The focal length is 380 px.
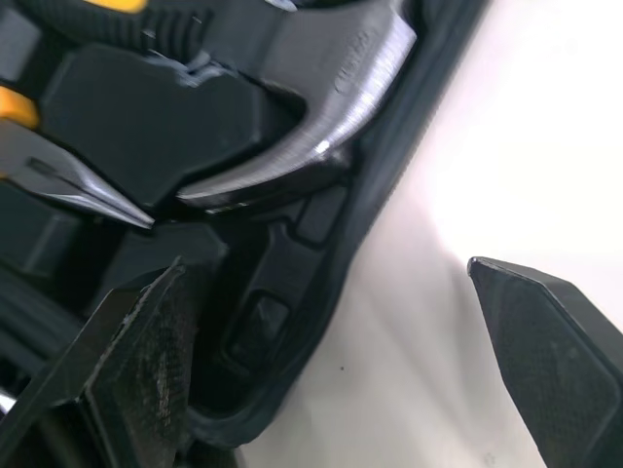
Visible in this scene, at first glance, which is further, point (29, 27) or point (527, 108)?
point (29, 27)

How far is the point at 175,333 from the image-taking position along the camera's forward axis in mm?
77

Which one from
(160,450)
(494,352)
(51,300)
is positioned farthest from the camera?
(51,300)

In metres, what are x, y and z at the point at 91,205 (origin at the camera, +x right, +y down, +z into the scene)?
(-0.067, -0.009, 0.115)

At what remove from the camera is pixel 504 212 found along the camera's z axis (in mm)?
105

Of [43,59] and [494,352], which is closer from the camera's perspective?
[494,352]

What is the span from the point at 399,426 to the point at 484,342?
0.03 m

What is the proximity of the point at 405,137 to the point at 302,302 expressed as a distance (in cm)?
5.0

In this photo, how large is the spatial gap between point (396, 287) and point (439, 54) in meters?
0.06

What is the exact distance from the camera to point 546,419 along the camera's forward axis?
2.75 inches

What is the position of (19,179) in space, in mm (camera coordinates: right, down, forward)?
(-96, -18, 124)

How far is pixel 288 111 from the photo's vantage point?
0.11 metres

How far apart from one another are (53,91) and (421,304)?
0.13 m

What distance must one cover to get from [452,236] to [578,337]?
0.05 metres

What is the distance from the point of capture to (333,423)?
0.11 m

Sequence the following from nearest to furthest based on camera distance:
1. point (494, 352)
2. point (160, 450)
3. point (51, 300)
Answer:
point (160, 450), point (494, 352), point (51, 300)

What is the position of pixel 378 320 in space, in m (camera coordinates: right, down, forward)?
(0.019, 0.024, 0.110)

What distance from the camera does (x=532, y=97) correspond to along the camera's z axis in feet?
0.35

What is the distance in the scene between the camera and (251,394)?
92 mm

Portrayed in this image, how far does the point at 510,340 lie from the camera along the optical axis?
0.08 m

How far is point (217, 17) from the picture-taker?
0.365ft

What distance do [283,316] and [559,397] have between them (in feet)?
0.21

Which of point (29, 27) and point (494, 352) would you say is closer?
point (494, 352)
